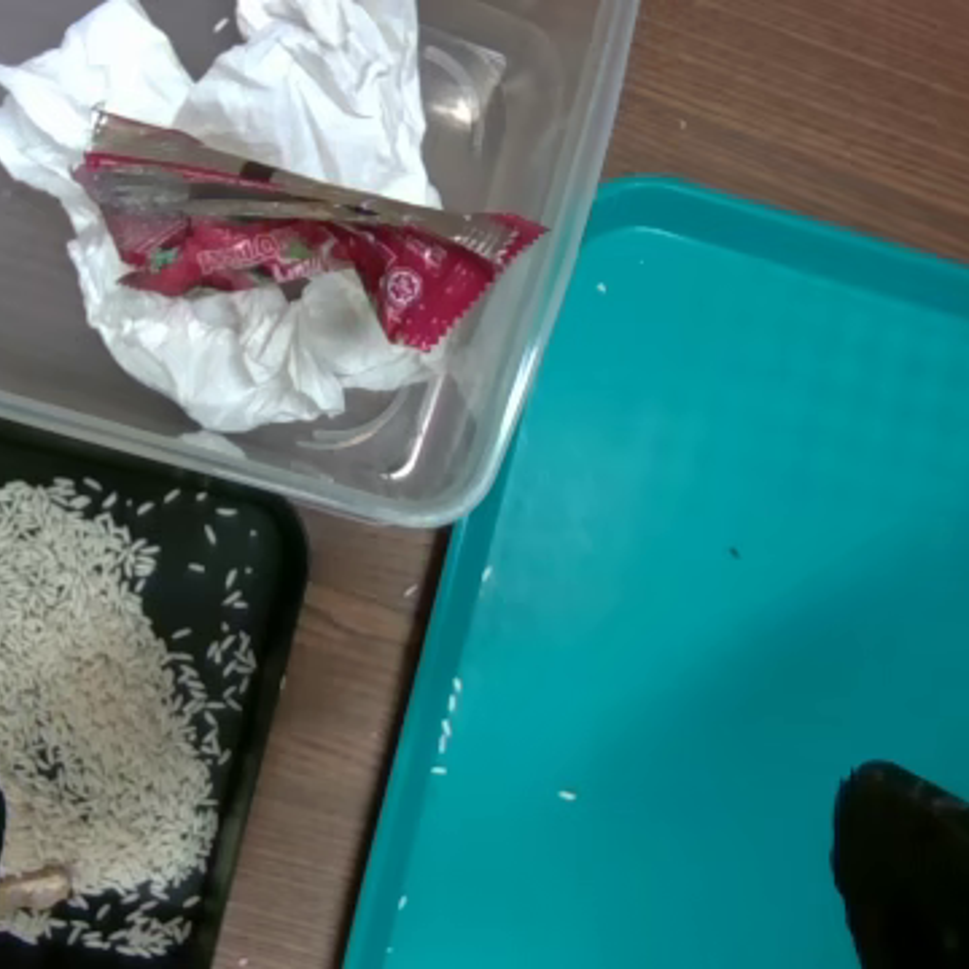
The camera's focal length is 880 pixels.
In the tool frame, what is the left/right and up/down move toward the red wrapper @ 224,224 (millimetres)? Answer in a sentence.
To center the red wrapper @ 224,224 on the tool axis, the gripper moves 56 mm to the left and 29 mm up.
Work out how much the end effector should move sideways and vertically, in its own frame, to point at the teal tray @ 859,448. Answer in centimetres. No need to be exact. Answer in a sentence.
The alignment correction needed for the teal tray @ 859,448 in the tool frame is 17 cm to the right and 6 cm down.
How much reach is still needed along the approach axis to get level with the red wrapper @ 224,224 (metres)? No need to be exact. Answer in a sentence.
The remaining forward travel before the fingers are even with the red wrapper @ 224,224 is 0.19 m.
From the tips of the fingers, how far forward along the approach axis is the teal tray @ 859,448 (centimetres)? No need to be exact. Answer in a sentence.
Moving straight along its axis, the tool tip reaches the level of the teal tray @ 859,448 after 24 cm.
